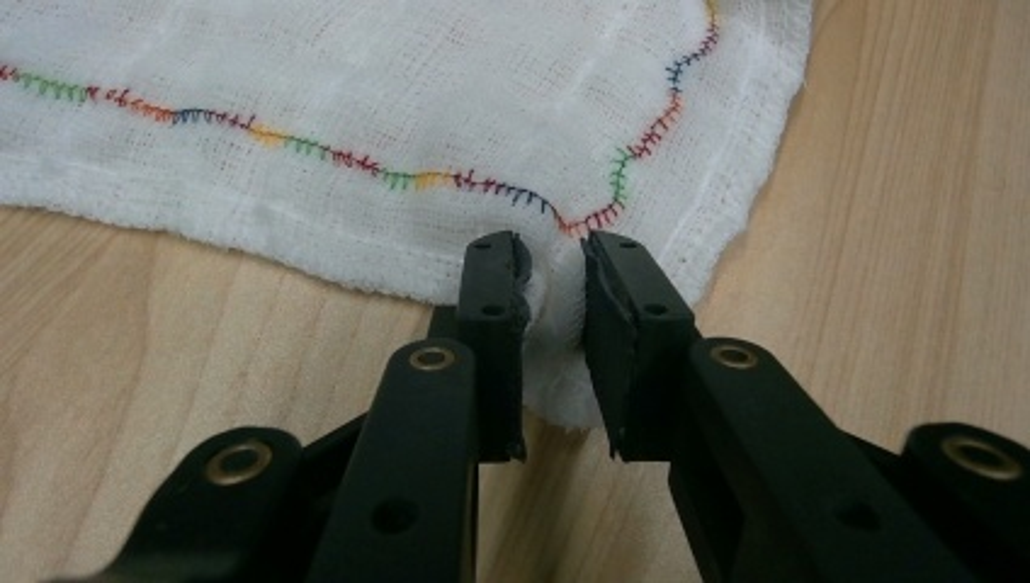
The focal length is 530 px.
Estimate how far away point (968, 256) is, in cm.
12.4
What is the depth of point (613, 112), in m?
0.121
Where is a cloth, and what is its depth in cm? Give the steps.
Pixel: (338, 134)
Edge pixels: (74, 213), (746, 213)
Size in the image = 746 - 74 = 672 px
Physical size: about 15.3 cm
Depth = focal length * physical size / size in the image = 530 * 15.3 / 672 = 12.1 cm
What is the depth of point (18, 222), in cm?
11.5
